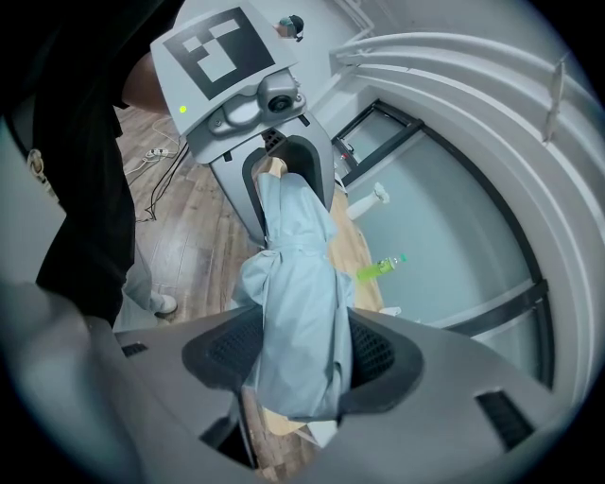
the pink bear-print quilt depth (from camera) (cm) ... No pink bear-print quilt in view.
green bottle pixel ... [380, 269]
